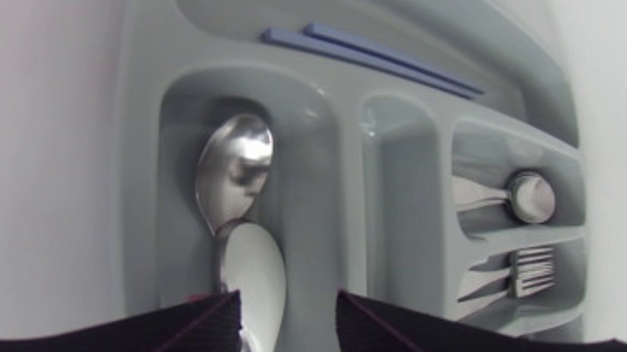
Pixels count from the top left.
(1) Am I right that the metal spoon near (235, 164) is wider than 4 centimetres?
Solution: No.
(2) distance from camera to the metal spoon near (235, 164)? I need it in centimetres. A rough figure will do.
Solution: 13 centimetres.
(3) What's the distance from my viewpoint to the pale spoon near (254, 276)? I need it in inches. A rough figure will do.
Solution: 5 inches.
